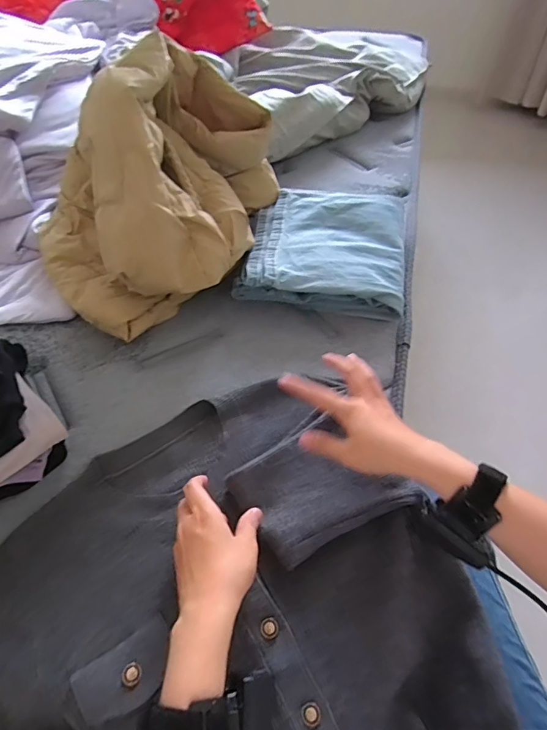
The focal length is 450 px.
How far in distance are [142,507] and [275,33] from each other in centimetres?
120.8

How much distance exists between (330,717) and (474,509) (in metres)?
0.203

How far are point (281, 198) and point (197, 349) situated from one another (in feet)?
1.019

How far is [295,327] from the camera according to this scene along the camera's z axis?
656mm

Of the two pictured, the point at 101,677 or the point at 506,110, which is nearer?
the point at 101,677

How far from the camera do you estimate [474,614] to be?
461 mm

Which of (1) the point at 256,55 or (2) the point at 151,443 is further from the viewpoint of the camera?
(1) the point at 256,55

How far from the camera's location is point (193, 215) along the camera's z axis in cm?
55.8

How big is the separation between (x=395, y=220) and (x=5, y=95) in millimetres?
684

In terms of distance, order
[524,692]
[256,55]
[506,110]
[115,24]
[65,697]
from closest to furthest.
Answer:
[65,697] → [524,692] → [115,24] → [256,55] → [506,110]

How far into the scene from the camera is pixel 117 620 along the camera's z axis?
1.350 feet

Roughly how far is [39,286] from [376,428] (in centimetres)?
56.3

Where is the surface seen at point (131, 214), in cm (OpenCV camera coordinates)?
(-16.6, -17.6, 53.2)

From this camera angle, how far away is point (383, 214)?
74.1cm

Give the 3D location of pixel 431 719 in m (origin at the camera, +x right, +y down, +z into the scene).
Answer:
(0.151, 0.340, 0.436)

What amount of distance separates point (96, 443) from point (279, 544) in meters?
0.253

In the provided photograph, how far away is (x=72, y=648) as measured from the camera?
398 mm

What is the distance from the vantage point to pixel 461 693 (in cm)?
43.3

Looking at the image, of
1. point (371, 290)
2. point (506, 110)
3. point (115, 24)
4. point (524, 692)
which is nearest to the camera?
point (524, 692)

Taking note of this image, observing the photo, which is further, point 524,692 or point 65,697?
point 524,692

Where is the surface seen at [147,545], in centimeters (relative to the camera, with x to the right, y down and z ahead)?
(-12.6, 18.0, 45.4)

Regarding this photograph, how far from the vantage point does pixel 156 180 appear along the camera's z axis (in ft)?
1.701

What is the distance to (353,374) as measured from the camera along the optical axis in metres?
0.483
